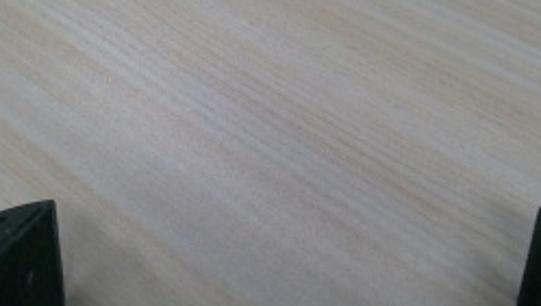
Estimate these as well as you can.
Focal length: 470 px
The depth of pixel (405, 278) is 99 mm.
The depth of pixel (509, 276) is 100 mm.
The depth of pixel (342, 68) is 127 mm.
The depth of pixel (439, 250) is 103 mm.
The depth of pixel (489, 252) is 103 mm.
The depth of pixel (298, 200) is 107 mm.
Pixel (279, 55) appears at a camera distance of 128 mm.
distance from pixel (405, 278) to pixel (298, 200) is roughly 28 mm
